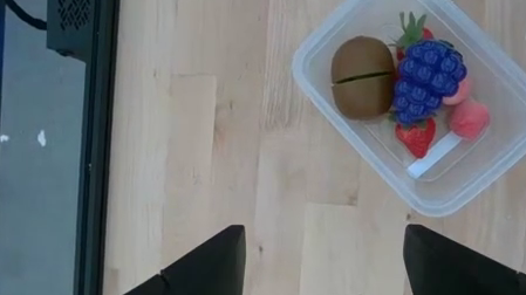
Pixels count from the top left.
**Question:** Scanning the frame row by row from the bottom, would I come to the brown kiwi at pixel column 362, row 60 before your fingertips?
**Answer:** no

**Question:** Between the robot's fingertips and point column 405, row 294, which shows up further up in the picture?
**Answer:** the robot's fingertips

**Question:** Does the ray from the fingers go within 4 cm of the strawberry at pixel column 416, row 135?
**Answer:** no

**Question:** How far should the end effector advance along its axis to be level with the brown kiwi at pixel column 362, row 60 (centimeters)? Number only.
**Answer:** 20.9

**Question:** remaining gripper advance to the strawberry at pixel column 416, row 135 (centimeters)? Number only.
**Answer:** 19.8

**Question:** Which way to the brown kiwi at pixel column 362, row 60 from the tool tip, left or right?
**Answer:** right

